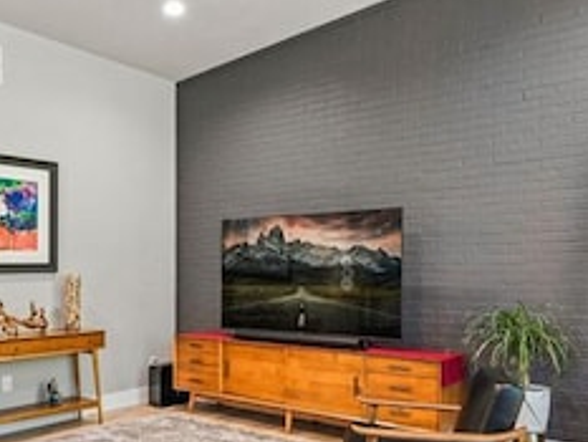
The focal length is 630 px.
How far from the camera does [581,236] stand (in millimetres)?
4202

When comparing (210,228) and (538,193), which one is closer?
(538,193)

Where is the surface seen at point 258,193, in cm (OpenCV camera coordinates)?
(-36, -23, 577)

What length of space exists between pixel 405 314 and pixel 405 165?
114cm

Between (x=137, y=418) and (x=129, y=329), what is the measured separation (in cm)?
90

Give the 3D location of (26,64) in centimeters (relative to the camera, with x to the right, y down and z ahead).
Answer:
(-218, -124, 500)

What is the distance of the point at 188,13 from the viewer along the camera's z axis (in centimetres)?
496

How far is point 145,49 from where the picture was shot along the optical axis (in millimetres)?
5541

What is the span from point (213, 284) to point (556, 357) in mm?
3090

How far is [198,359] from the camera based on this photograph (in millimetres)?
5316

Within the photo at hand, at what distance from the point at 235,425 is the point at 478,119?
9.72 ft

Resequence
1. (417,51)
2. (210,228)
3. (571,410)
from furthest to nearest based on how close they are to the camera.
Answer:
(210,228) > (417,51) > (571,410)

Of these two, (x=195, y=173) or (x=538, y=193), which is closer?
(x=538, y=193)

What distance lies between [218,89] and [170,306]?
2181mm

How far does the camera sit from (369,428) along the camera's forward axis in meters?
2.76

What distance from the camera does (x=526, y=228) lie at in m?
4.40

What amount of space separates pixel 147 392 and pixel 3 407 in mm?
1473

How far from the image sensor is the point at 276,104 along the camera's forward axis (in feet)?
18.9

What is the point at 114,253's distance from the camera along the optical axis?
221 inches

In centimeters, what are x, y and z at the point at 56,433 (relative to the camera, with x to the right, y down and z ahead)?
(-183, 163, 451)

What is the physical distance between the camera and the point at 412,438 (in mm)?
2804

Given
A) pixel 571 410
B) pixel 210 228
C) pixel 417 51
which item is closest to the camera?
pixel 571 410
